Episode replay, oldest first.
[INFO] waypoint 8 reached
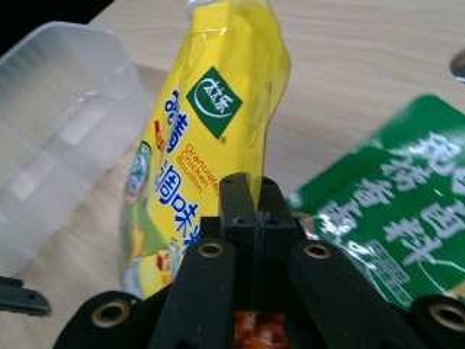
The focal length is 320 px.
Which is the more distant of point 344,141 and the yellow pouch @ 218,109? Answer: Point 344,141.
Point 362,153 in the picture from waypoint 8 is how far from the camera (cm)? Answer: Roughly 22.8 cm.
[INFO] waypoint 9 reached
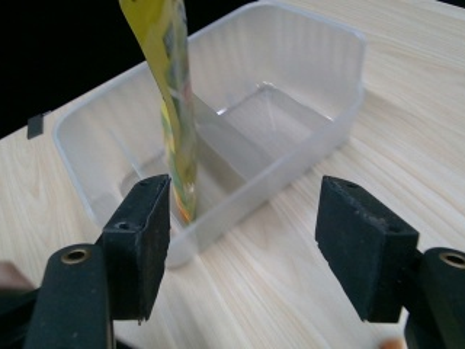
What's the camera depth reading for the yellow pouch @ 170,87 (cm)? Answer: Roughly 14.7 cm.
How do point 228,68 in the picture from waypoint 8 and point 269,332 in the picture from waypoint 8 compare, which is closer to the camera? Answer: Point 228,68 in the picture from waypoint 8.
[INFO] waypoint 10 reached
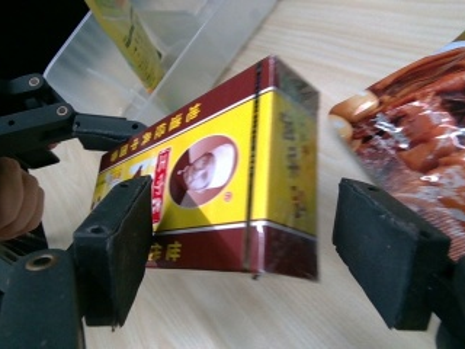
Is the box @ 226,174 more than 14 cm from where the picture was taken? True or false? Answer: False.
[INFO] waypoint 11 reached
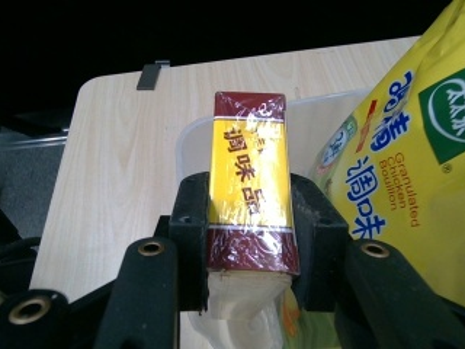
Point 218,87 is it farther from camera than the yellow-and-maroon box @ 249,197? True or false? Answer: True.
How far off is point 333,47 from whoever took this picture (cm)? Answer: Roughly 38.9 cm.
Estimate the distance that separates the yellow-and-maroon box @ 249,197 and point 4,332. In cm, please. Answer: Roughly 6.0 cm.
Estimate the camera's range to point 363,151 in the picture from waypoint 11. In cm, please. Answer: Roughly 14.9 cm.
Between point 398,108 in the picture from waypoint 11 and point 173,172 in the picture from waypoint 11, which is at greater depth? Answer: Point 173,172 in the picture from waypoint 11.
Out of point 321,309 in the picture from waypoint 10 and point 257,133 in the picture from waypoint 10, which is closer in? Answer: Point 257,133 in the picture from waypoint 10.
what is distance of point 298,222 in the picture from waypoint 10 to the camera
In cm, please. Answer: Roughly 8.7 cm.
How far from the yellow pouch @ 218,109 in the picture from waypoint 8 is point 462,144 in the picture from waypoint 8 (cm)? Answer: Roughly 17.4 cm.
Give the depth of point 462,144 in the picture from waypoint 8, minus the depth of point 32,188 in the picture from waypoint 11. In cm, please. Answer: -84.9 cm.
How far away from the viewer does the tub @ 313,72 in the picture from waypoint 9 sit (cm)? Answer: Roughly 30.7 cm.
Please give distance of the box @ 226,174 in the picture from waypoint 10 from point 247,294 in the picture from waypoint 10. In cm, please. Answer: Roughly 11.5 cm.
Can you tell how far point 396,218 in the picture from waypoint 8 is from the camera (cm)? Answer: Roughly 19.6 cm.
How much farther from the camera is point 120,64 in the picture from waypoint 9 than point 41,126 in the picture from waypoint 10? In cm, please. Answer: 71.0 cm.
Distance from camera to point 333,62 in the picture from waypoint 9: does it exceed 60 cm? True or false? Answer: False.
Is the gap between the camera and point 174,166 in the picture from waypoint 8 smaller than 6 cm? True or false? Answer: False.
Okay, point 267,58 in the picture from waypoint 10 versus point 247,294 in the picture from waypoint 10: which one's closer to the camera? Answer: Point 267,58 in the picture from waypoint 10.
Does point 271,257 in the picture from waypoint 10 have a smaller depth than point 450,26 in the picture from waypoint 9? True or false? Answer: True.
